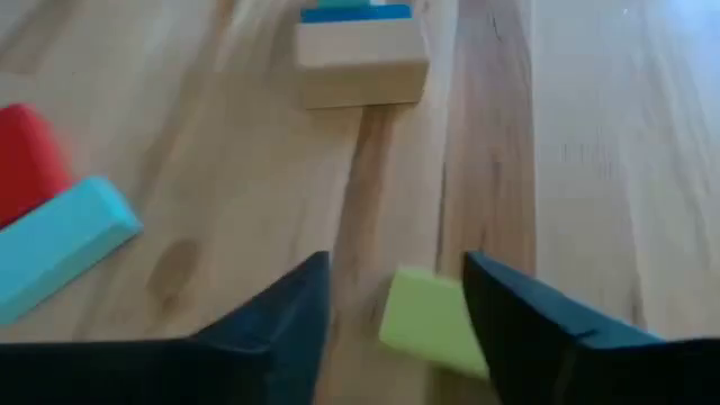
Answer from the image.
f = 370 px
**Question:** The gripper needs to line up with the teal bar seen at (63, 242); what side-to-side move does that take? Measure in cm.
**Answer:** 13.1 to the left

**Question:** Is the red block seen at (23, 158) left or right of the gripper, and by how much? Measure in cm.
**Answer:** 16.1 to the left

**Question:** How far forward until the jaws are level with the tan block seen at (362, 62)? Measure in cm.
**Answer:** 8.2

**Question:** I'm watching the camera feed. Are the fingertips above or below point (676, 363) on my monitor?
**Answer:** above

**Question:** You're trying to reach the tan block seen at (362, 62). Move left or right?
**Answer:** left

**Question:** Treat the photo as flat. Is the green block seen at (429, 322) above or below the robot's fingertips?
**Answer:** below

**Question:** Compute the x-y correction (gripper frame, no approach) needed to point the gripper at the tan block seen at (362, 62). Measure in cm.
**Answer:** 1.3 to the left, then 5.7 up

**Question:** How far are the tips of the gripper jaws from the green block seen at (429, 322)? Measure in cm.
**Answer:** 3.7

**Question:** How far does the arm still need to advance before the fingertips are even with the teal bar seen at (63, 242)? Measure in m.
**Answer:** 0.033

